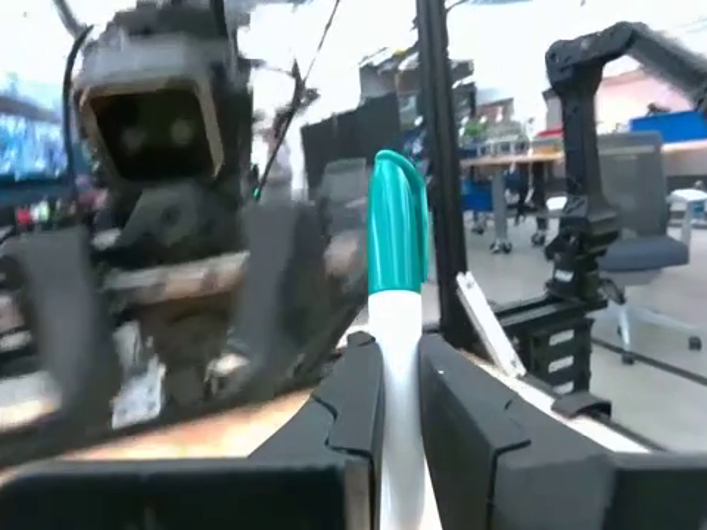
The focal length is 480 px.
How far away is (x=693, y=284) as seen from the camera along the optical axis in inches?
128.57

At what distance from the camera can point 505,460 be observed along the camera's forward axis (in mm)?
57

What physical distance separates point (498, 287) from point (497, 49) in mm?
2571

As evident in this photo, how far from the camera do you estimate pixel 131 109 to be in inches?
6.86

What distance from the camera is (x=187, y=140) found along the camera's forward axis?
0.614 ft

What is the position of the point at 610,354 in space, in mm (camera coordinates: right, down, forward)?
(1286, 447, 2384)

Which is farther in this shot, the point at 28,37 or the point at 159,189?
the point at 28,37

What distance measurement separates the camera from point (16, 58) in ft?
3.242

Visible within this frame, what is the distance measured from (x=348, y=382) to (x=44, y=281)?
0.421 ft

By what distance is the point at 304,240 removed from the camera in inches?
6.96

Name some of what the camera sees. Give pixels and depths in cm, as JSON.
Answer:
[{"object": "teal cap", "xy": [398, 221], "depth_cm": 11.3}]

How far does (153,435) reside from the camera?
51.0cm

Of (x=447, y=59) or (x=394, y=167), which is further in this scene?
(x=447, y=59)

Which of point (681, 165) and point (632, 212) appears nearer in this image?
point (632, 212)

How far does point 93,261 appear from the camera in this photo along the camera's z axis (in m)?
0.176

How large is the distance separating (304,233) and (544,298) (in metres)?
0.679

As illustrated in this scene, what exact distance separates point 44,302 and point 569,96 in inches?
29.38

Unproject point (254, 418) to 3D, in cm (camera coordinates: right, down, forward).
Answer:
(-11.0, 17.0, 52.2)
